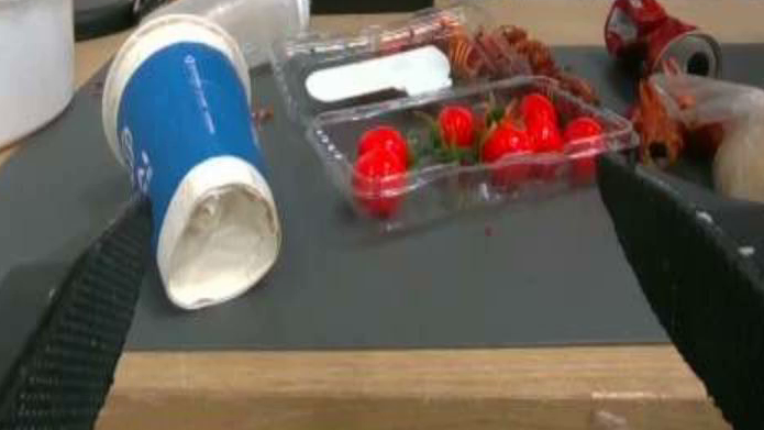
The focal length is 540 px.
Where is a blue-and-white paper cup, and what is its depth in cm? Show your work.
Pixel: (178, 121)
Opposite edges: (130, 172), (258, 146)
Apparent size = sqrt((258 - 130)^2 + (172 - 146)^2) = 131 px
True size: about 6.7 cm
Depth = focal length * true size / apparent size = 540 * 6.7 / 131 = 27.6 cm
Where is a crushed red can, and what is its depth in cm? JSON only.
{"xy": [646, 39], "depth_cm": 48.2}
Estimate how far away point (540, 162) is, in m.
0.32
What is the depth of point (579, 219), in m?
0.32
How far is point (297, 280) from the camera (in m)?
0.28
